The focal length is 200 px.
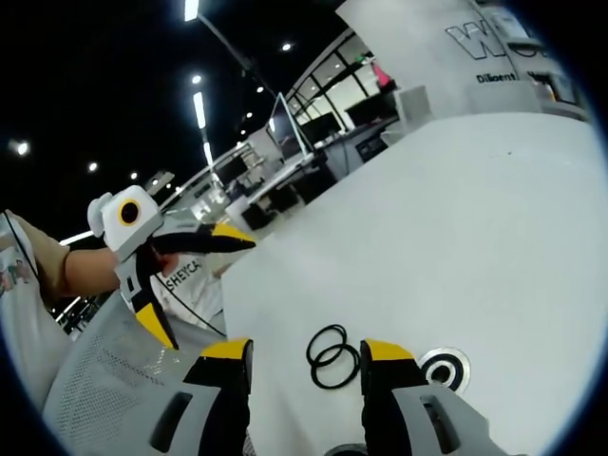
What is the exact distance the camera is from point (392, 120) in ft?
5.904

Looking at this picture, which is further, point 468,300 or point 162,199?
point 162,199

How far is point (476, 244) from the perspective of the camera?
0.517 ft

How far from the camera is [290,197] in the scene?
10.915 feet

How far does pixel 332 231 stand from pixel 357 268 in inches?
5.24

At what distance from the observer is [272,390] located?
0.155m

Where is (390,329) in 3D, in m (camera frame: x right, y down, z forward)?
(0.074, 0.076, 0.153)

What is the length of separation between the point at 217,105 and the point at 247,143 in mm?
1553

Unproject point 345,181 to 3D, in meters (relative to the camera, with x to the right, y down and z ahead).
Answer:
(0.121, -0.186, 0.594)

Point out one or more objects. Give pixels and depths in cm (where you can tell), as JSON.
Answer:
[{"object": "rings", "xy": [332, 357]}, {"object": "wheel", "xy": [445, 363], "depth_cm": 8.6}]

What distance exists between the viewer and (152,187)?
134.04 inches

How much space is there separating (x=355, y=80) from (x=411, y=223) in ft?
11.966

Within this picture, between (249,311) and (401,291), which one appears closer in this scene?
(401,291)

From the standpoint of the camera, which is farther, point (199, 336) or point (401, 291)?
point (199, 336)

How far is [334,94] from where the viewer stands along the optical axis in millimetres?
3097

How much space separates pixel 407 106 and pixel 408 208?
1.424 meters

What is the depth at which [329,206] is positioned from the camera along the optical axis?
1.579 feet

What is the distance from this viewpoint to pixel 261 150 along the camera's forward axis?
4.357m
